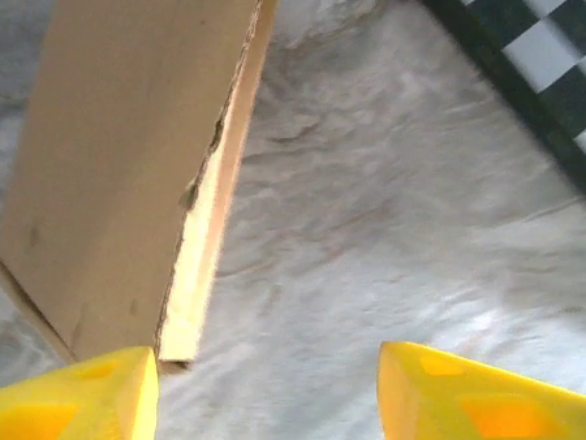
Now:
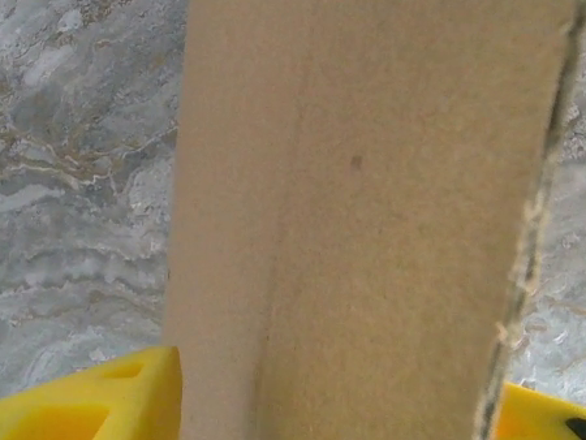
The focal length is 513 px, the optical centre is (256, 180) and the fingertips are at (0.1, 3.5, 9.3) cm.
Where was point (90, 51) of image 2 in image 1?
out of view
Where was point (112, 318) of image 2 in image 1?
out of view
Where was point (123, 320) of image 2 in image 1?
out of view
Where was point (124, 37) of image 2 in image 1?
[13, 14]
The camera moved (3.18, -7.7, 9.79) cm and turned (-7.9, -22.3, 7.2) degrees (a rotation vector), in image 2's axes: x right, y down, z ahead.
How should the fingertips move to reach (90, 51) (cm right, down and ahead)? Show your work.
Same point in image 1: out of view, so can't triangulate
Depth ≈ 30.1 cm
Right of the camera = (x - centre x) · depth / focal length = (90 - 256) · 30.1 / 513 = -9.7 cm
Down from the camera = (y - centre y) · depth / focal length = (51 - 180) · 30.1 / 513 = -7.6 cm
Offset = (right, down, depth) - fingertips = (-9.7, -7.6, 30.1) - (0.1, 3.5, 9.3) = (-9.8, -11.1, 20.8) cm
Is that point where the fingertips would close? no
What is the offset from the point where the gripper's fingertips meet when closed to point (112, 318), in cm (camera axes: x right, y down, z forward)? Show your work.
Same point in image 1: out of view, so can't triangulate
Depth ≈ 29.3 cm
Right of the camera = (x - centre x) · depth / focal length = (112 - 256) · 29.3 / 513 = -8.2 cm
Down from the camera = (y - centre y) · depth / focal length = (318 - 180) · 29.3 / 513 = 7.9 cm
Offset = (right, down, depth) - fingertips = (-8.2, 7.9, 29.3) - (0.1, 3.5, 9.3) = (-8.3, 4.4, 20.0) cm
Is that point where the fingertips would close? no
